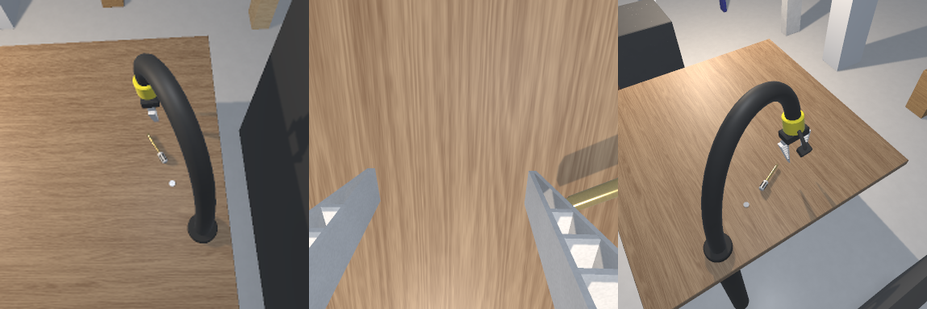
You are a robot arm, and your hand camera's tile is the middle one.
whether pixel (x=377, y=111) is farther from the viewer than pixel (x=610, y=29)
Answer yes or no. Answer: Yes
How far is pixel (x=367, y=103) from me, looking through this camera? Answer: Somewhere near 15.5 cm.
What's the distance from my viewpoint to pixel (x=317, y=32)? Answer: Roughly 14.4 cm from the viewpoint.
Tell me the distance from the viewpoint to pixel (x=370, y=89). Answer: Estimated at 15.2 cm.
Along the viewing direction, how far away is pixel (x=552, y=184)? Answer: 16.2 cm, roughly.
Tell me if pixel (x=571, y=126) is nearer to the camera than 9 cm. Answer yes or no. Answer: No
Give the 3D distance separating pixel (x=377, y=111) and pixel (x=571, y=126). Answer: 11.6 cm
Pixel (x=552, y=184) and pixel (x=370, y=89): distance? Answer: About 12.6 cm apart.
